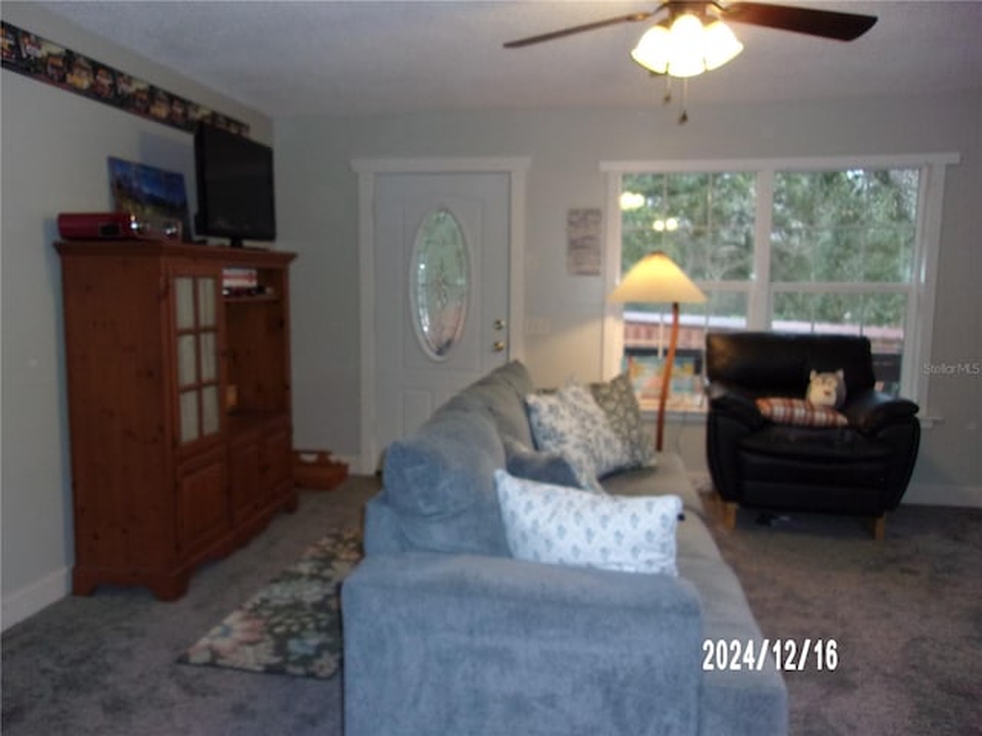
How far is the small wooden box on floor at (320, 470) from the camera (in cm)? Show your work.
Opposite edges: (293, 470), (348, 470)
Physical size ≈ 34.6 cm
Size in pixels = 348 - 293 = 55 px
Focal length ≈ 750 px
Distance = focal length * physical size / size in pixels = 750 * 34.6 / 55 = 471.8 cm
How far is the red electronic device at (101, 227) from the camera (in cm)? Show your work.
Opposite edges: (57, 225), (135, 225)
Physical size ≈ 30.2 cm
Size in pixels = 135 - 57 = 78 px
Distance = focal length * physical size / size in pixels = 750 * 30.2 / 78 = 290.4 cm
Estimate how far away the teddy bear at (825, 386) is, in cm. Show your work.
Opposite edges: (806, 388), (846, 389)
Physical size ≈ 21.7 cm
Size in pixels = sqrt((846 - 806)^2 + (389 - 388)^2) = 40 px
Distance = focal length * physical size / size in pixels = 750 * 21.7 / 40 = 406.9 cm
